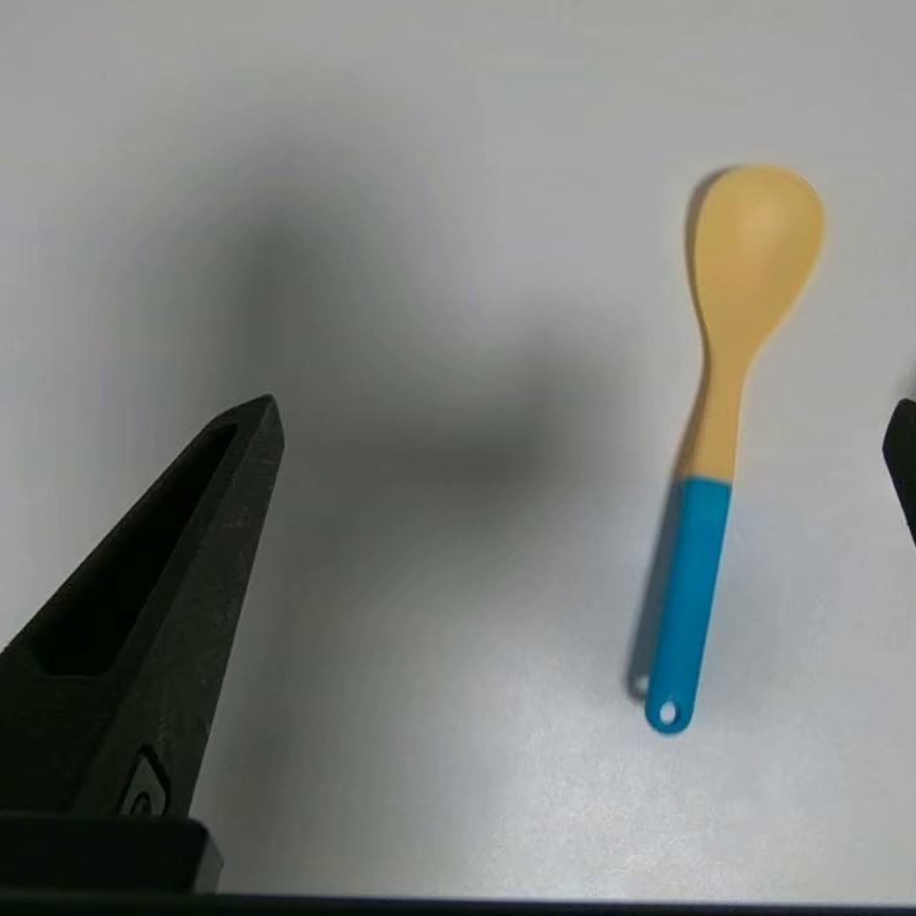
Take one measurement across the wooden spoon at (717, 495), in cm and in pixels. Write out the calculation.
Actual size ≈ 17.6 cm
Endpoints: (684, 730), (764, 166)
Size in the image = √((764 - 684)² + (730 - 166)²) = 570 px
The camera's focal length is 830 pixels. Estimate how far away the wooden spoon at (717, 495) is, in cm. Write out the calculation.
Distance = focal length × actual size / size in the image = 830 × 17.6 / 570 = 25.6 cm
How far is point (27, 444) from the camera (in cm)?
25.6
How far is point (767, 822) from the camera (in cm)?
26.0
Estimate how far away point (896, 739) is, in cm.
26.4
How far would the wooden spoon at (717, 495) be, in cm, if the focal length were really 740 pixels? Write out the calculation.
Distance = focal length × actual size / size in the image = 740 × 17.6 / 570 = 22.8 cm
